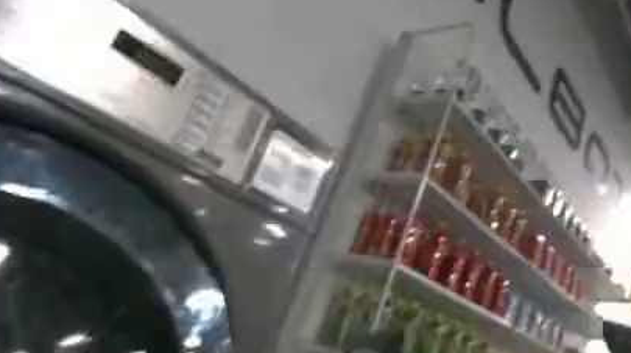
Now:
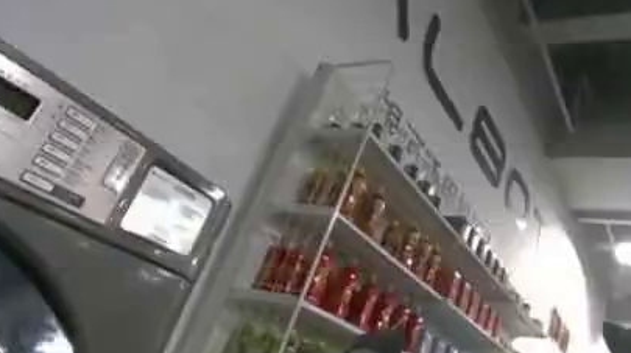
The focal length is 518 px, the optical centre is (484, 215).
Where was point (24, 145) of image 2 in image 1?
[173, 111]
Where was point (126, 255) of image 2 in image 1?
[258, 213]
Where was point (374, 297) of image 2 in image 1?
[462, 261]
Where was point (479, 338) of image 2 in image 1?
[563, 302]
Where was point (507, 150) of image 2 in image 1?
[585, 111]
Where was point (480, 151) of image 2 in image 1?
[558, 114]
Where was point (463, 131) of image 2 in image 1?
[541, 94]
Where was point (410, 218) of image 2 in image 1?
[494, 183]
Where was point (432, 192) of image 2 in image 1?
[514, 156]
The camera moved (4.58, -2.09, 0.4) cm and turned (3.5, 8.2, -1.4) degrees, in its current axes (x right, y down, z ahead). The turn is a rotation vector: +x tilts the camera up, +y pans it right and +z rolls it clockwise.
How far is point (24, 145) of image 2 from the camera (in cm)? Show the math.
Match in image 1: (173, 111)
Lens distortion: too large to triangulate
Depth by eye ≈ 52.6 cm
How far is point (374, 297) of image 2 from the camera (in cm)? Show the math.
Match in image 1: (462, 261)
Lens distortion: small
Corrected for the turn = (462, 261) rotated by (-3.5, -8.2, 1.4) degrees = (385, 293)
Shift in x = 385 - 374 = 11 px
Pixels from centre = 385 - 484 = -99 px
Depth = (focal length · move right - pixels from centre · move ahead) / shift = (518 · 4.58 - (-99) · 0.4) / 11 = (2372.44 - (-39.6)) / 11 = 2412.04 / 11 = 219.3 cm
